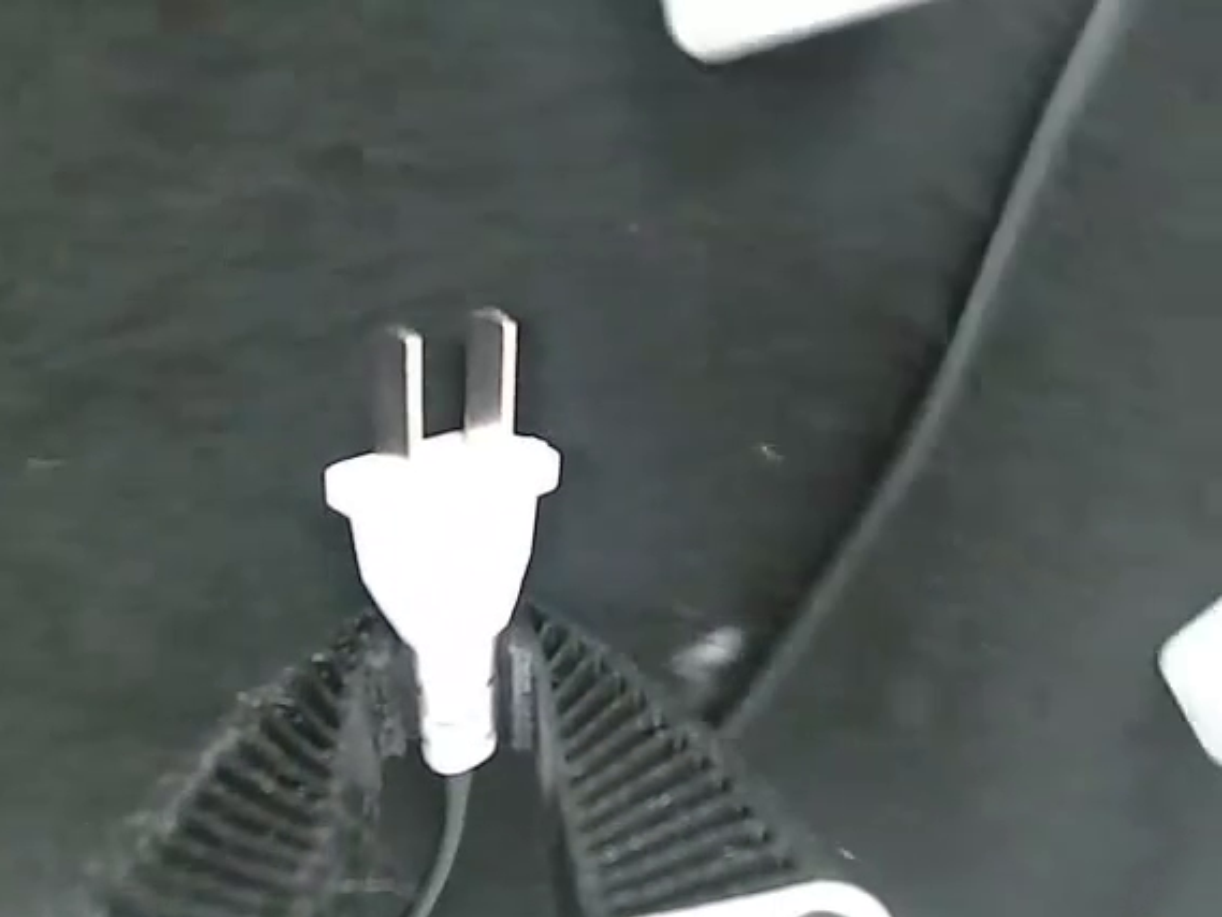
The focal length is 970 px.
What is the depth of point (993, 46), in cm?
11.6
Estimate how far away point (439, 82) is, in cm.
10.1
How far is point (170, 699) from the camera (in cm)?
11.5
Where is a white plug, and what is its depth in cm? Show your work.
Position in the image: (443, 518)
Edge pixels: (359, 575), (538, 513)
Size in the image = √((538 - 359)² + (575 - 513)²) = 189 px
Actual size ≈ 2.1 cm
Depth = focal length · actual size / size in the image = 970 · 2.1 / 189 = 10.8 cm
